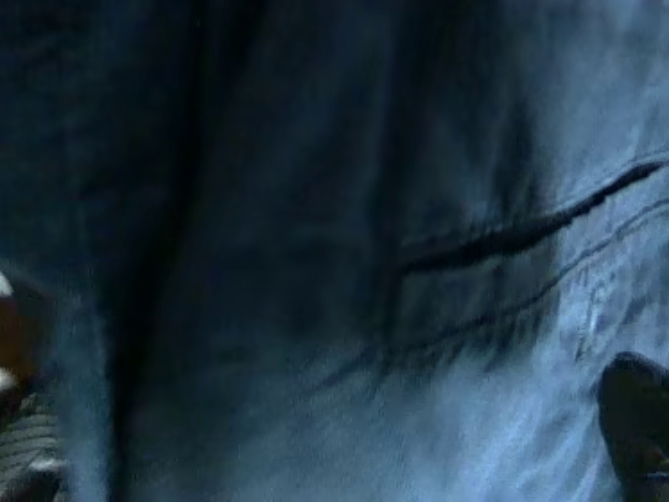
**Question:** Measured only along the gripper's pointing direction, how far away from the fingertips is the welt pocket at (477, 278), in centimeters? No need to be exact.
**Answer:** About 5 cm.

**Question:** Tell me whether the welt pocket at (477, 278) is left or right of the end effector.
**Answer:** Right.

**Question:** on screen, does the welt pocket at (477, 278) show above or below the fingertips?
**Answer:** Above.

